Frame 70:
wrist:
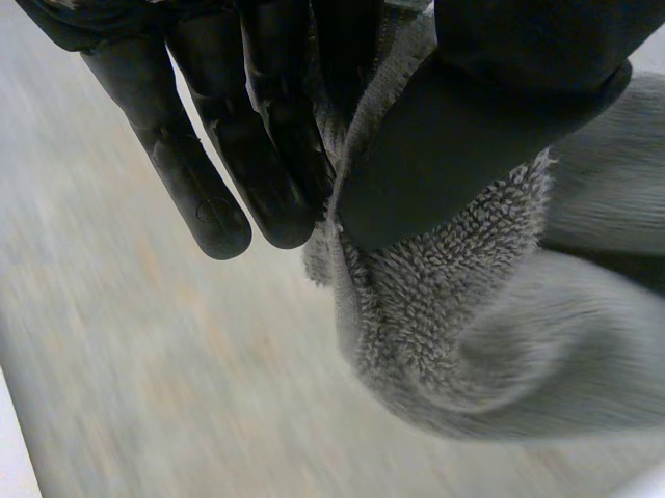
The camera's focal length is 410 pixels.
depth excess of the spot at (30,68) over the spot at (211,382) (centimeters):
9
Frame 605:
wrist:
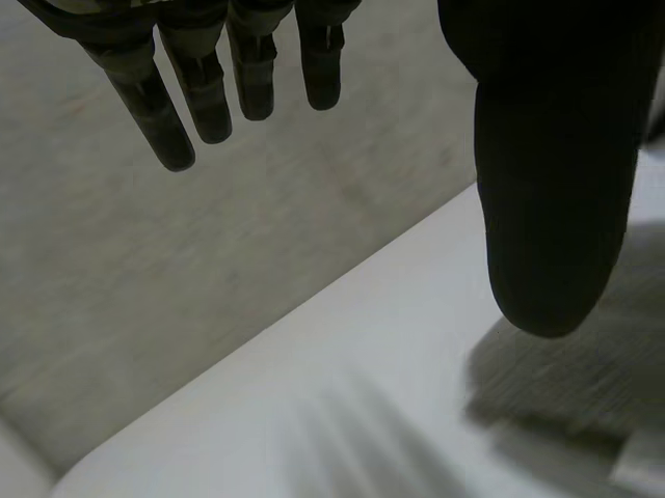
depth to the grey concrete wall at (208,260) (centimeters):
62
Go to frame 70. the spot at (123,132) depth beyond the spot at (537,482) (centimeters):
8
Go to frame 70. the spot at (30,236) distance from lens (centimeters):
59
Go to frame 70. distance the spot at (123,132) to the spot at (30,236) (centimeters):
20
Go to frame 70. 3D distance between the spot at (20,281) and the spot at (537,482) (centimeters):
77
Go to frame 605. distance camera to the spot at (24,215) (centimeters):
54
